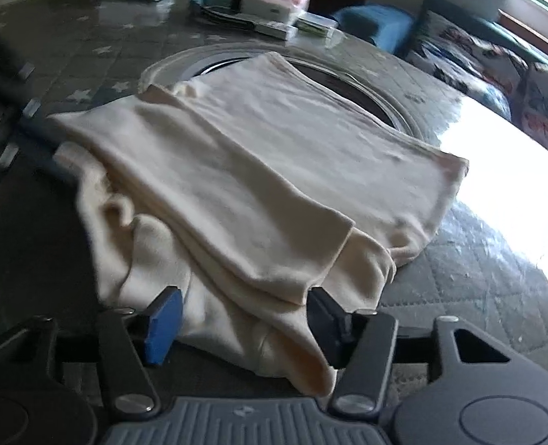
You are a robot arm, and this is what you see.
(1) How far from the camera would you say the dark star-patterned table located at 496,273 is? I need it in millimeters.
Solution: 281 millimeters.
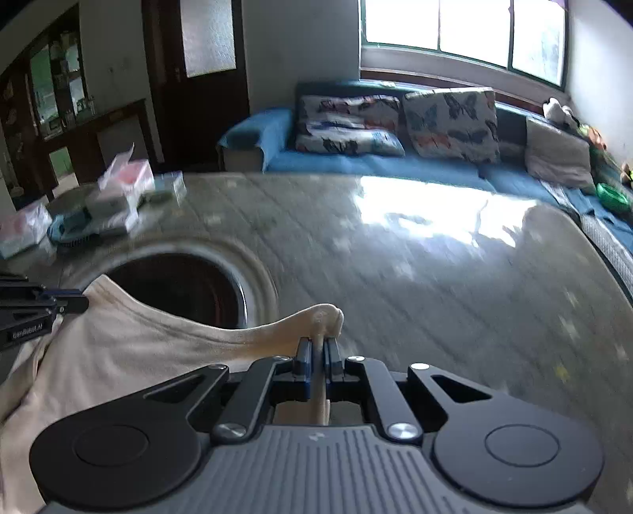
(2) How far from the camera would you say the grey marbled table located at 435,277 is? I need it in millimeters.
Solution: 281 millimeters.
